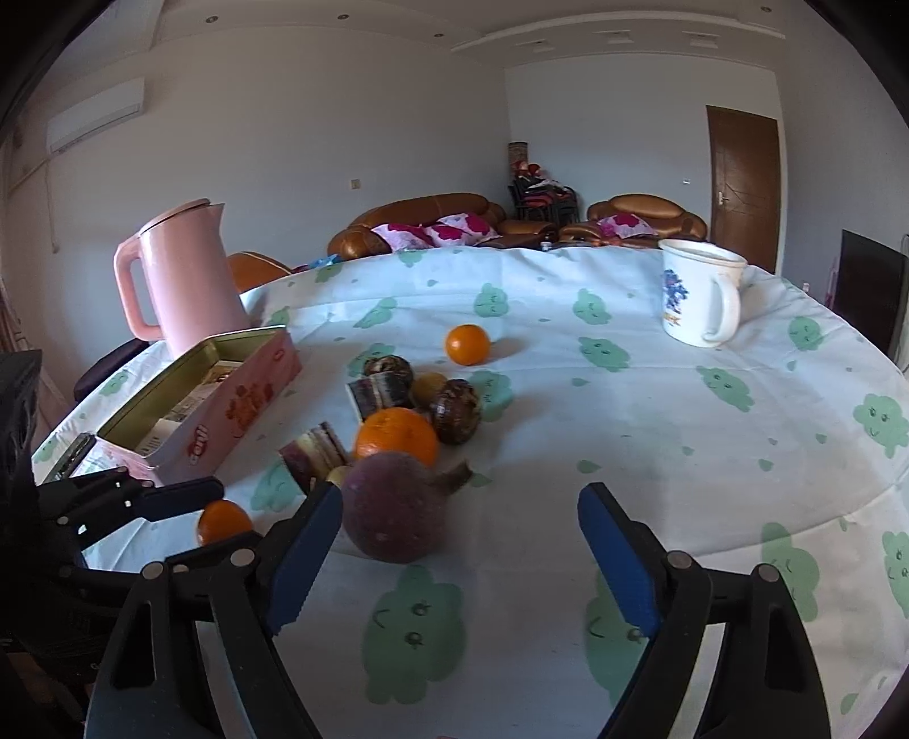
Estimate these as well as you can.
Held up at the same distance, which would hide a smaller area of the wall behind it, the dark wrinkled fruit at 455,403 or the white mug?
the dark wrinkled fruit
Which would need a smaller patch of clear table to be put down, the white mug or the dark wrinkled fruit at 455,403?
the dark wrinkled fruit
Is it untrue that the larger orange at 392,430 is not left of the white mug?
yes
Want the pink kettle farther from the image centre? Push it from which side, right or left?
right
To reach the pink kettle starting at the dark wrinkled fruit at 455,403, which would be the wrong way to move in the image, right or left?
right
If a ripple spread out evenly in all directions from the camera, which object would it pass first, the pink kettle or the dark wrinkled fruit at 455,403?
the dark wrinkled fruit
